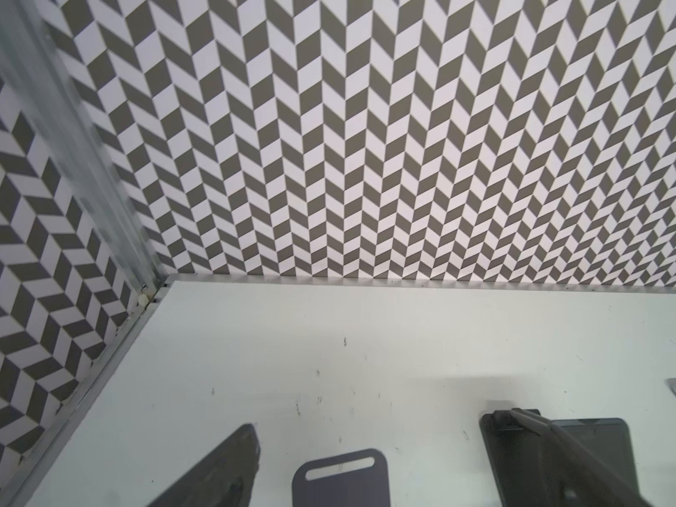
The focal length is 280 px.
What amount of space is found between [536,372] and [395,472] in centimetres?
22.2

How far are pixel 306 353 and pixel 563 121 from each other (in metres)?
0.424

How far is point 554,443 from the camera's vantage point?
2.73 inches

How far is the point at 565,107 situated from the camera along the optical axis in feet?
1.032

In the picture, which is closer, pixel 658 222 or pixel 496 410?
pixel 496 410

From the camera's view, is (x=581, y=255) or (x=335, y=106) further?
(x=581, y=255)

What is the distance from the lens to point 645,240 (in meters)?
0.403

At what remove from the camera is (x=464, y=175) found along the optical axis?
14.76 inches

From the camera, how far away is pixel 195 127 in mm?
378

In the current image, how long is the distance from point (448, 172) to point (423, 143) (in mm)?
53

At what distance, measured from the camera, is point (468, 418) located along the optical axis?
0.935ft

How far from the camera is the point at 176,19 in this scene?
1.061 ft

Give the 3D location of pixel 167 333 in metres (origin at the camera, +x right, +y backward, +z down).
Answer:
(-0.207, -0.397, 0.097)

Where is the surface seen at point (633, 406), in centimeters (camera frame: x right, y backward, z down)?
(36.9, -27.9, 17.8)

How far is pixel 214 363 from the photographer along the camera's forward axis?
356 mm

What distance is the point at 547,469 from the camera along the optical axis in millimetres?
73

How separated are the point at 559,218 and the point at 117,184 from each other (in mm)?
613

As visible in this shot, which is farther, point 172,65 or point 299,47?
point 172,65

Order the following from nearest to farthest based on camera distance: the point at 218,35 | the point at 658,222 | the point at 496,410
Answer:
the point at 496,410 < the point at 218,35 < the point at 658,222

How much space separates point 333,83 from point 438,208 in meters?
0.202

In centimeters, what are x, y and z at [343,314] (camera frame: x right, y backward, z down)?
(1.2, -40.7, 8.5)

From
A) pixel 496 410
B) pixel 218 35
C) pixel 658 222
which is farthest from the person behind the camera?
pixel 658 222

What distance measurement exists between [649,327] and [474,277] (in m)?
0.290
